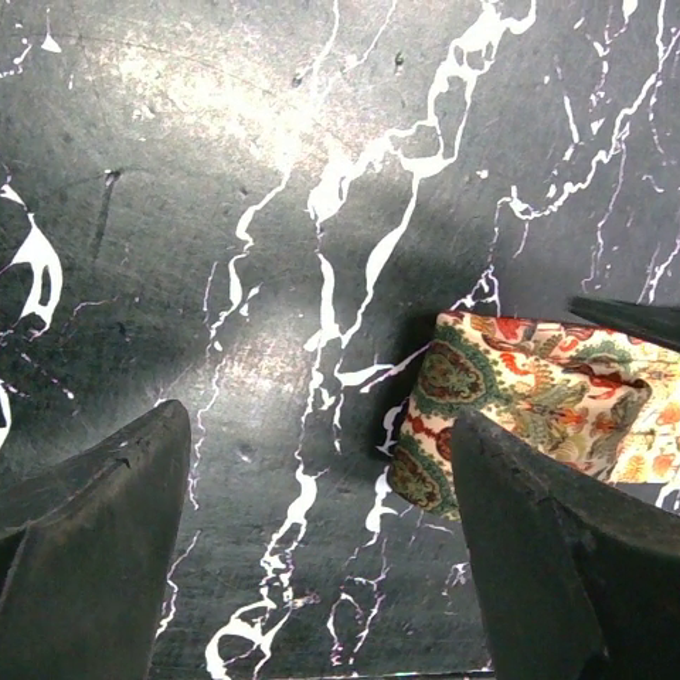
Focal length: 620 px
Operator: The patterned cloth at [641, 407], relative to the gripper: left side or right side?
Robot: right
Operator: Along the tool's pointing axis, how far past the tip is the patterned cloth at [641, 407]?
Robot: 1.3 inches
